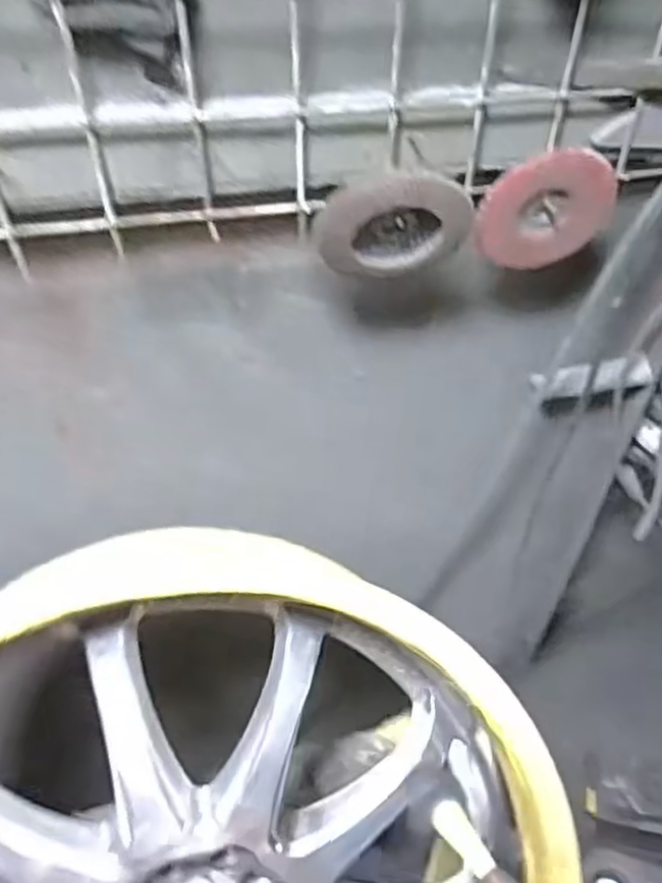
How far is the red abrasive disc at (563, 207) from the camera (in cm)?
47.3
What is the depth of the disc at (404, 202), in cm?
43.6
